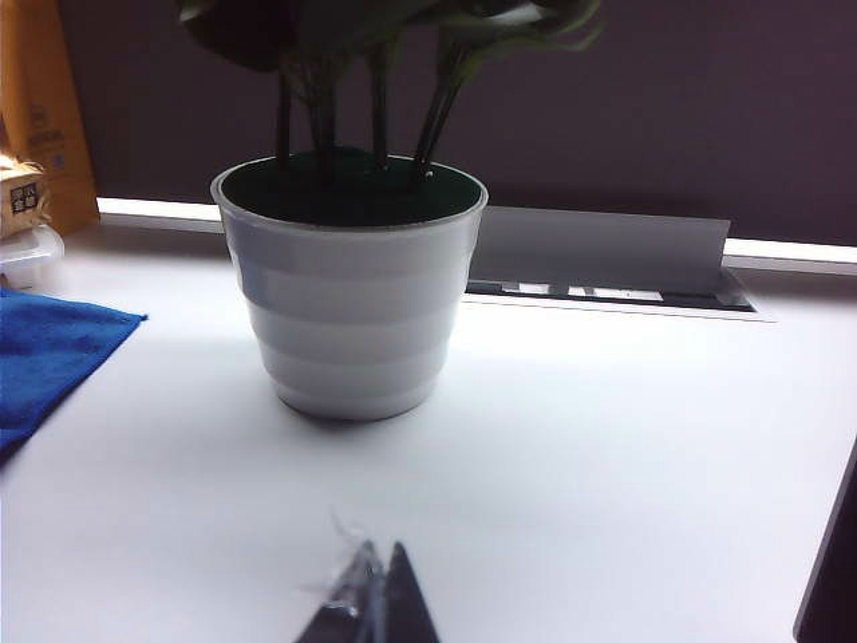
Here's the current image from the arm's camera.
The side of the gripper that the white ribbed plant pot seen at <351, 302> is on is the left.
Relative to the jaws, the side-to-side position of the blue cloth seen at <47, 354> is 27 cm left.
Counting only the direction the gripper points, the blue cloth seen at <47, 354> is ahead of the jaw tips by 29 cm.
